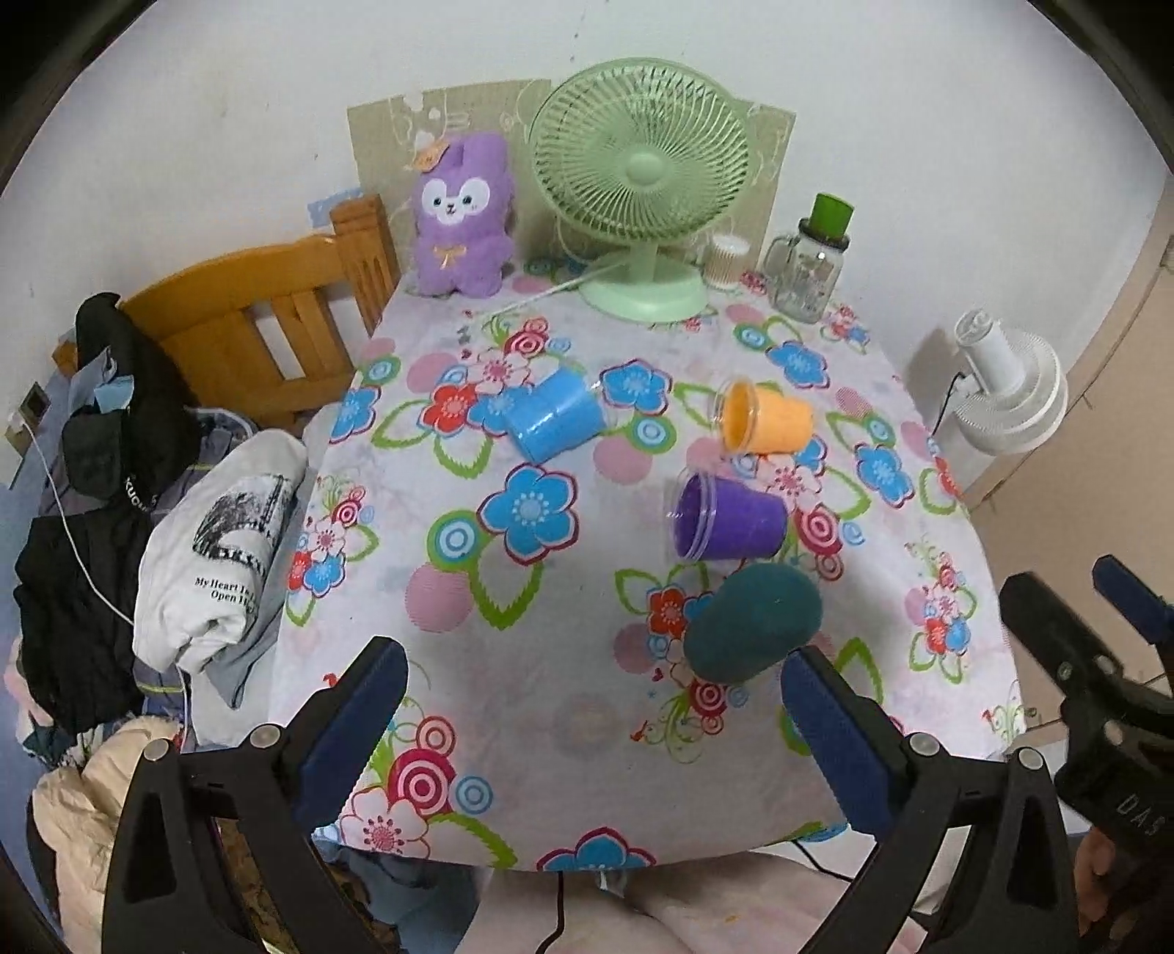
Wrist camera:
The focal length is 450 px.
To place the orange cup @ (756, 419) at the purple plush toy @ (458, 200), the robot would have to move it horizontally to the left in the image.
In image terms, the vertical direction the green desk fan @ (637, 147) must move to reach the purple cup @ (719, 518) is down.
Horizontal move in the image needed to bring the blue cup @ (560, 415) to the orange cup @ (756, 419): right.
